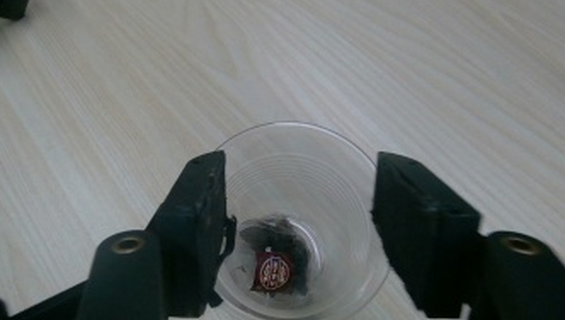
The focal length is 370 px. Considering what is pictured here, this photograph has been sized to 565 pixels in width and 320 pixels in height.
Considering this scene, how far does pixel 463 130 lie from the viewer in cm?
24.4

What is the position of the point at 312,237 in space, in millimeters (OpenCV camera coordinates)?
(16, 42, 203)

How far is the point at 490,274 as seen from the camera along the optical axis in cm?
6.5

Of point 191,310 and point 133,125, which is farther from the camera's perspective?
point 133,125

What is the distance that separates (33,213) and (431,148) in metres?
0.247

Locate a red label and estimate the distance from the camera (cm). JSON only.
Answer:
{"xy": [274, 264], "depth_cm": 17.5}

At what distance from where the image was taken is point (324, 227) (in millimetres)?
211

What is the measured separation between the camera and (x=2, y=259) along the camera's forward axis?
20.3 cm

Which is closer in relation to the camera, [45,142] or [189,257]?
[189,257]

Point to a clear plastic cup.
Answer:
(308, 298)

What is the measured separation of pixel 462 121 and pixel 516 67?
0.065 m

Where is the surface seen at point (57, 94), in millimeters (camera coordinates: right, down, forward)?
(-154, -45, 245)

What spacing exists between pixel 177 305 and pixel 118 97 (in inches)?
8.09

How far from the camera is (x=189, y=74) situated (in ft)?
0.834

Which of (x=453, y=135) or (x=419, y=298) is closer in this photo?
(x=419, y=298)

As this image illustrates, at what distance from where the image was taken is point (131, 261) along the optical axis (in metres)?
0.063

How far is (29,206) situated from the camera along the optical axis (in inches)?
8.46

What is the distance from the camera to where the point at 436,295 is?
75 mm

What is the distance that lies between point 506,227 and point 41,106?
303mm
